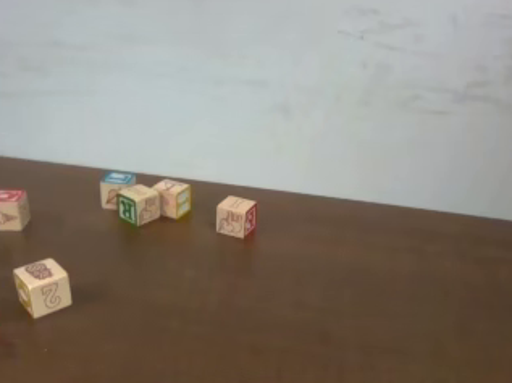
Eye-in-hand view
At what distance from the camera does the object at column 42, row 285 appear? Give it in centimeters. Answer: 38.6 centimeters
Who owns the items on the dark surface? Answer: The photo can't show who owns them.
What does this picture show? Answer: Several wooden toy blocks with colored letters and pictures are scattered on a dark brown surface in front of a pale wall.
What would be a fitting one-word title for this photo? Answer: Blocks
